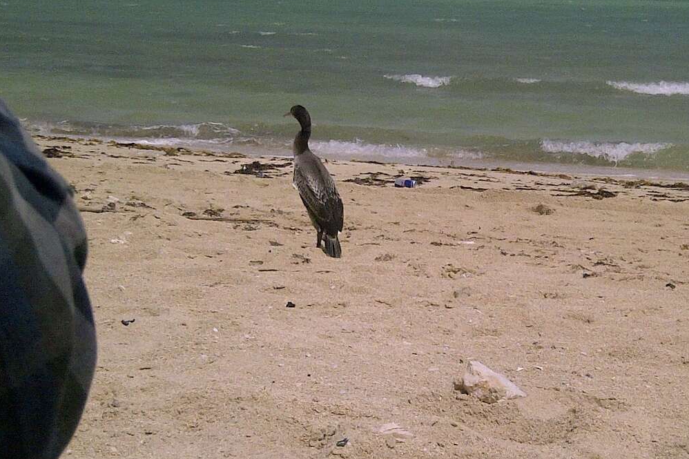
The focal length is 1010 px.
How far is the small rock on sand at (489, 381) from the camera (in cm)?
355.1
